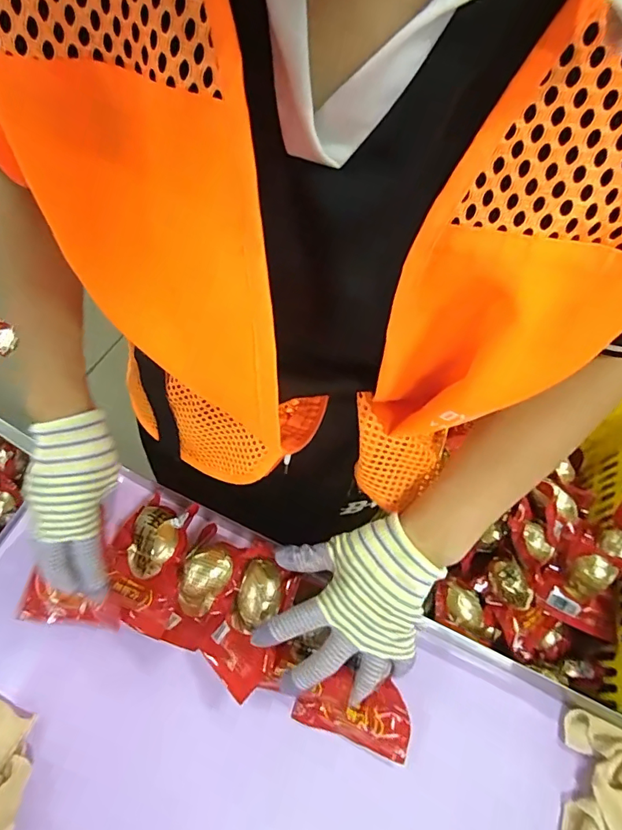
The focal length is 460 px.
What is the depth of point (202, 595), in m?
0.411
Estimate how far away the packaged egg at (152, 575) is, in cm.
43.7
